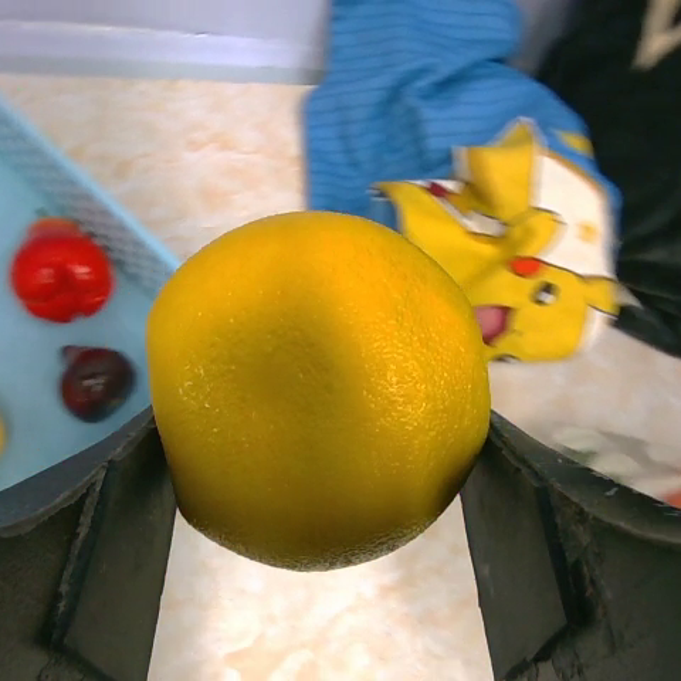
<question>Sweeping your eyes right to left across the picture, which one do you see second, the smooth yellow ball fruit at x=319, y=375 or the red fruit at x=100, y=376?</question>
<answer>the red fruit</answer>
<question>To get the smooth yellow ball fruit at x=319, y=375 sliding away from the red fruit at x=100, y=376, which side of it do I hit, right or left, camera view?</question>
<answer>left</answer>
